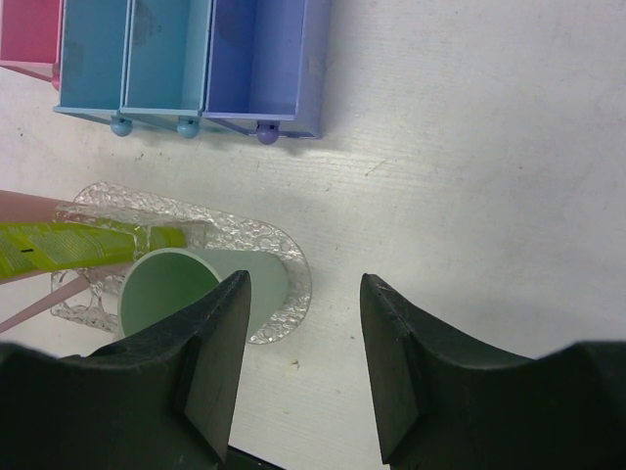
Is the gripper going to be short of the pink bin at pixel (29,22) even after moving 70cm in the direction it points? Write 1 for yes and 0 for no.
0
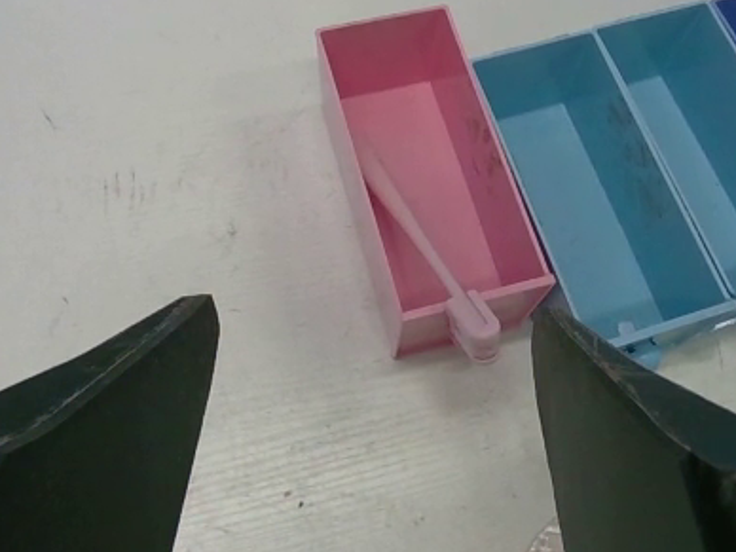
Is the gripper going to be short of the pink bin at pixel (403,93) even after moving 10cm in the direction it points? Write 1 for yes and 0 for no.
1
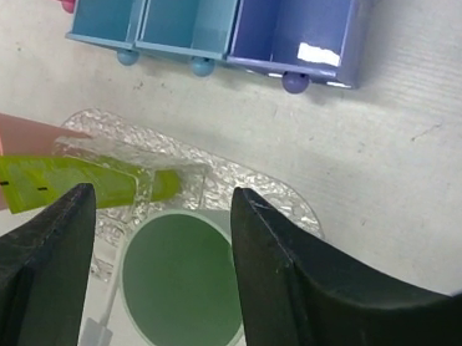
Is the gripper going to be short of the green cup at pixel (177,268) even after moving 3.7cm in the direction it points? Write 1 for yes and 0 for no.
1
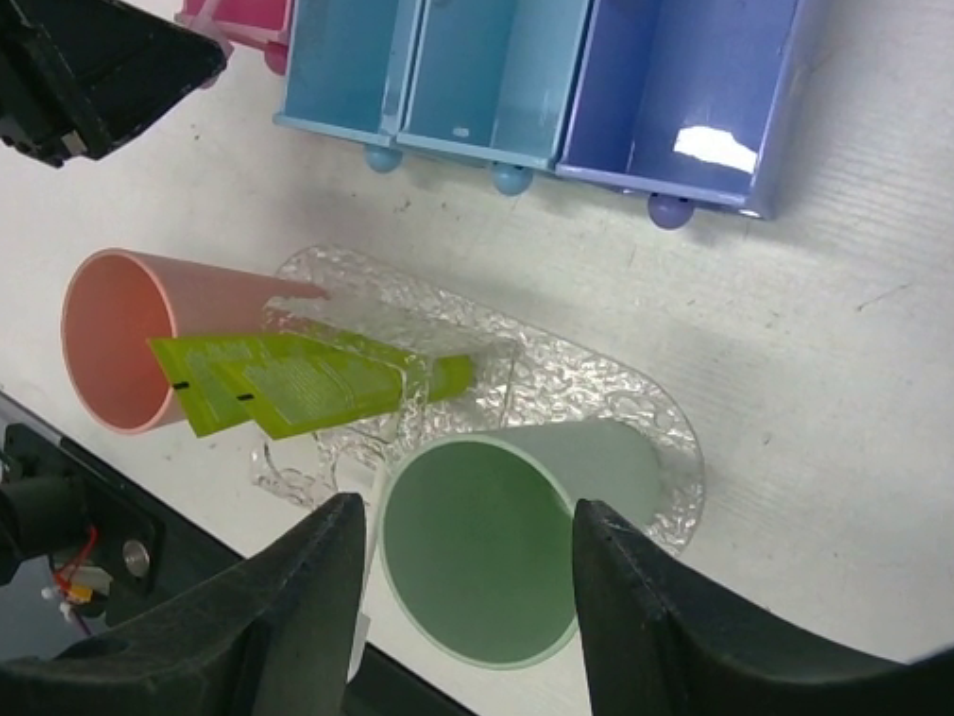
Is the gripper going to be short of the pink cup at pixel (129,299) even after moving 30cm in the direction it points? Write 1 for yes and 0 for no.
0
